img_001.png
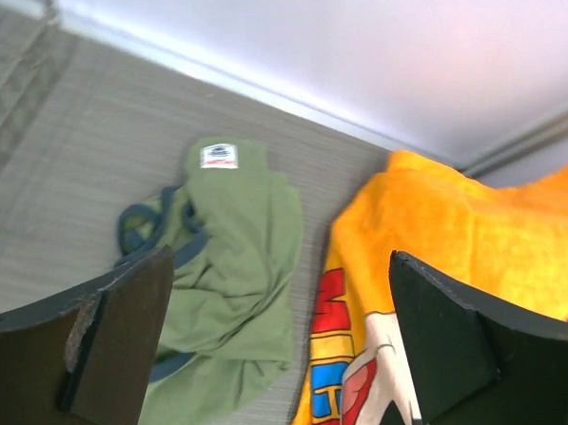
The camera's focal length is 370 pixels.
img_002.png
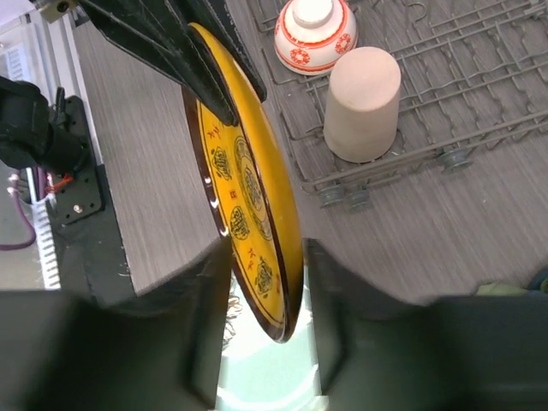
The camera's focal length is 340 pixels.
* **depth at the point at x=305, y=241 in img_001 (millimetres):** 514
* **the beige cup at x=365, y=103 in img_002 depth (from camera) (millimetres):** 286
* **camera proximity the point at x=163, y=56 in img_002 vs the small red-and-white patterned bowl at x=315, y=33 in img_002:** point at x=163, y=56 in img_002
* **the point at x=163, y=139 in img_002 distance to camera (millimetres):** 478
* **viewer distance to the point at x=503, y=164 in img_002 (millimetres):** 380
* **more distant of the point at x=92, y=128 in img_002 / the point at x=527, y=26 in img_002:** point at x=92, y=128 in img_002
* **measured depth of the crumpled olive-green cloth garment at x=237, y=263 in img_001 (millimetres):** 413
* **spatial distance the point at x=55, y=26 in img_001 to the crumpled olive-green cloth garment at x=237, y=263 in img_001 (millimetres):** 387
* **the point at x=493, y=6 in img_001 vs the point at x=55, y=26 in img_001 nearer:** point at x=493, y=6 in img_001
